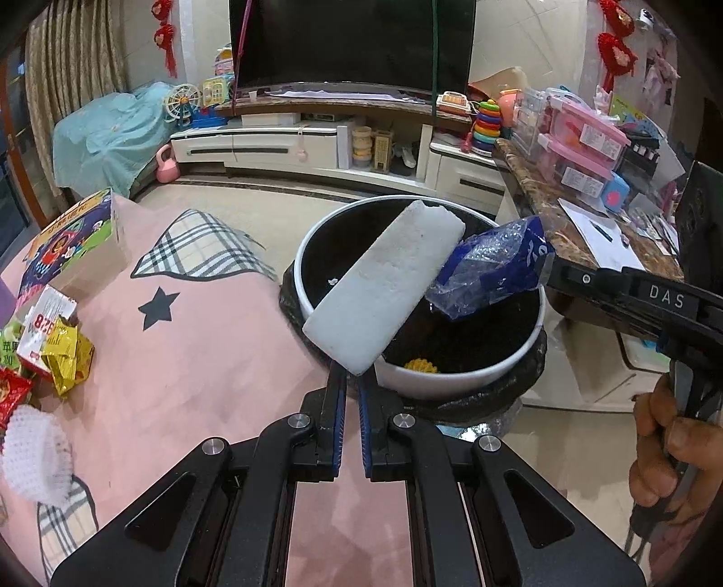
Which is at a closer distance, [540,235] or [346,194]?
[540,235]

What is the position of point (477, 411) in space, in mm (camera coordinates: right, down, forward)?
(76, 67, 142)

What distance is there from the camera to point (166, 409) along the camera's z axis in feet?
0.479

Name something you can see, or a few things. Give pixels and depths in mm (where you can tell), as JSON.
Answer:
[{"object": "white foam block", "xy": [384, 289], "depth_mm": 93}, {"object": "pink tablecloth", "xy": [204, 352], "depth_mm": 176}, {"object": "white trash bin", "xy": [452, 384], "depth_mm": 137}, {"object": "colourful box", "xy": [72, 239]}, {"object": "white foam net", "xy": [34, 456]}]

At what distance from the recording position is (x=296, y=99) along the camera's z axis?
1020mm

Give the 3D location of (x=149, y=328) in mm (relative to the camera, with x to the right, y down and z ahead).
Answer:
(-164, 26, 186)

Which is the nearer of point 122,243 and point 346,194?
point 122,243

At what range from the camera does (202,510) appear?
3.9 cm

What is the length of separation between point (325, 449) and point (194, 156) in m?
1.768

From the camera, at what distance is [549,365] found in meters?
0.546

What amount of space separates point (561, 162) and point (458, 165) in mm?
591

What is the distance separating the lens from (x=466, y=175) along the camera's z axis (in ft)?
3.149

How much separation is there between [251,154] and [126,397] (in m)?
1.371

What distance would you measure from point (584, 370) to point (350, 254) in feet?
2.330

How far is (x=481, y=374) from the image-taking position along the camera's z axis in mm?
135

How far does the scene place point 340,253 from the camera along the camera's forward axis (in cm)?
25.9

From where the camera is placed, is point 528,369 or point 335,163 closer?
point 528,369

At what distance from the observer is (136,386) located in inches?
6.04
